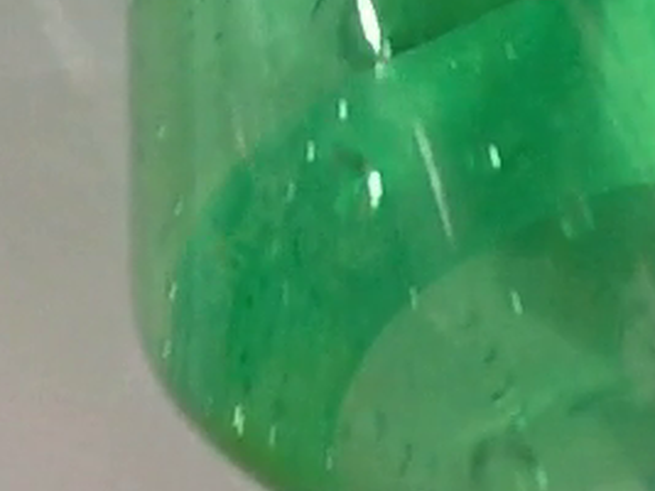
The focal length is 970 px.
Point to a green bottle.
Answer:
[523,300]

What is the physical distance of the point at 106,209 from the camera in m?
0.107

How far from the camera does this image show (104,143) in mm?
101

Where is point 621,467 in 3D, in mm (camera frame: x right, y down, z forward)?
(18, 14, 57)

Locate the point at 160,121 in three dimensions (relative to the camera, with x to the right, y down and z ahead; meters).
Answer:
(-0.015, -0.012, 0.096)

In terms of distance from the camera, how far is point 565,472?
0.192 feet

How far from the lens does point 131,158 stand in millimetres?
102

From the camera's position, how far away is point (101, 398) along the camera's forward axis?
5.01 inches

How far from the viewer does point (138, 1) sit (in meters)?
0.090

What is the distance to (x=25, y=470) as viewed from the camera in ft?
0.443

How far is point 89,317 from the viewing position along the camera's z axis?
117 mm
